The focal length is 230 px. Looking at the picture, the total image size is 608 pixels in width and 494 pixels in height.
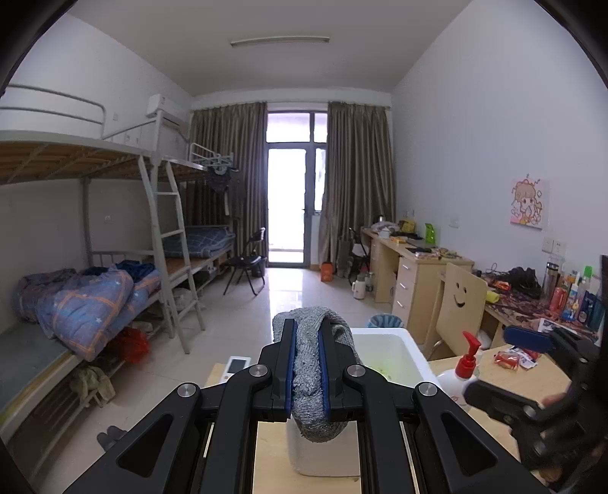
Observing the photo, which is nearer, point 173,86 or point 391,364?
point 391,364

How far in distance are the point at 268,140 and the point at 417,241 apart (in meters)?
2.724

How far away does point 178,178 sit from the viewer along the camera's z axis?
8.533 feet

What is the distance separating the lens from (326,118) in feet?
10.684

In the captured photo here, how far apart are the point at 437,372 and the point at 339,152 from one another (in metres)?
3.411

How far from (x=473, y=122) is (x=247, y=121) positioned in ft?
10.255

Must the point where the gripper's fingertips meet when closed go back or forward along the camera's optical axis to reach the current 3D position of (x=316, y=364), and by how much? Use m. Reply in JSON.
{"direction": "back", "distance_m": 0.040}

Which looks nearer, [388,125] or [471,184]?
[471,184]

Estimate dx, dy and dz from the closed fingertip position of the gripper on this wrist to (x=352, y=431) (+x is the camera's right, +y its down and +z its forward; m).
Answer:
(0.047, 0.133, 0.058)

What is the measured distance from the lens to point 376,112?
3053 millimetres

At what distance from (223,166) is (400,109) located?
266.9 cm

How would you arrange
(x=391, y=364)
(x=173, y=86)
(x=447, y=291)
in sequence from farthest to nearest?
(x=173, y=86)
(x=447, y=291)
(x=391, y=364)

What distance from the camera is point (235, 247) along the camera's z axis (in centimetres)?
355.5

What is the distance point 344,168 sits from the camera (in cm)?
327.2

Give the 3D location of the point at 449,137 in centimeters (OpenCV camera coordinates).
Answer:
(139.3, -123.1, 171.4)

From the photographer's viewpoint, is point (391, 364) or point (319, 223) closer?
point (391, 364)

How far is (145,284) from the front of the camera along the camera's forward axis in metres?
1.326

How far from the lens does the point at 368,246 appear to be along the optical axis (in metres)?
3.113

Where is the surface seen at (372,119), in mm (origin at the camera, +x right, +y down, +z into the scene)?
(1053, -2293, 3085)

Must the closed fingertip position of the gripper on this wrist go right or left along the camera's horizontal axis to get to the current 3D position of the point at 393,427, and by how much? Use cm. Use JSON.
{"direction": "right", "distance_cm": 2.4}

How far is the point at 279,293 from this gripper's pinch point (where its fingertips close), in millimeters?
2723

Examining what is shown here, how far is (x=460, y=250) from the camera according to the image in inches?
67.95

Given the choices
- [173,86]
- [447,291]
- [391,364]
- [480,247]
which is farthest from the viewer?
[173,86]

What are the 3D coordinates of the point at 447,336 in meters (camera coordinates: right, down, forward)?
(0.753, 0.386, 1.044)

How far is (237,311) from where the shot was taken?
2.269 metres

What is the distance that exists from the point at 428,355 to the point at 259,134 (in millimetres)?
3582

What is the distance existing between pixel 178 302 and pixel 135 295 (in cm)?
72.8
